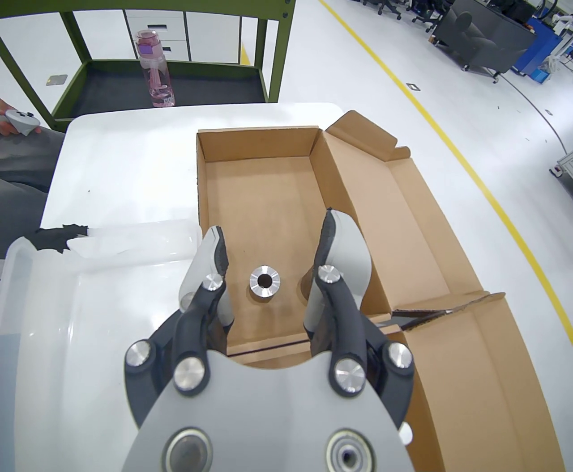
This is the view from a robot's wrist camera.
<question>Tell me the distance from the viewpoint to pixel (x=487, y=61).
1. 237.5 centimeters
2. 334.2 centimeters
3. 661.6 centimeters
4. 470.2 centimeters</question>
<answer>1</answer>
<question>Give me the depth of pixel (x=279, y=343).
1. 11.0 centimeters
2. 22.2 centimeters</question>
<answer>2</answer>
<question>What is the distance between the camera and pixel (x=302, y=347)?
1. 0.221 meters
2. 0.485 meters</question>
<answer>1</answer>
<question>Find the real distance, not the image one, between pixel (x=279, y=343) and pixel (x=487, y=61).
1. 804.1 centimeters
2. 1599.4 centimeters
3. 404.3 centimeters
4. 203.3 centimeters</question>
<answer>3</answer>
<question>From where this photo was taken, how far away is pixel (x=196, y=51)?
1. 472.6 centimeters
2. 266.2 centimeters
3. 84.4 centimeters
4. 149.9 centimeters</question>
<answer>4</answer>
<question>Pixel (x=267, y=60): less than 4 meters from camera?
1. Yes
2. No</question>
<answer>1</answer>
